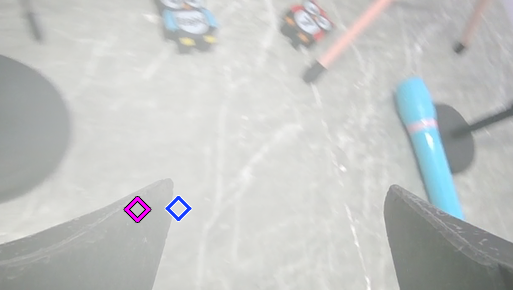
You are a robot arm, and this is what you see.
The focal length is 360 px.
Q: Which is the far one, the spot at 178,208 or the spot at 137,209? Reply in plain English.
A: In terms of distance to the camera, between the spot at 178,208 and the spot at 137,209 the larger belongs to the spot at 178,208.
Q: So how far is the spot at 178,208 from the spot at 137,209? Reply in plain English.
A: Measured in 3D, the distance from the spot at 178,208 to the spot at 137,209 is 8.2 inches.
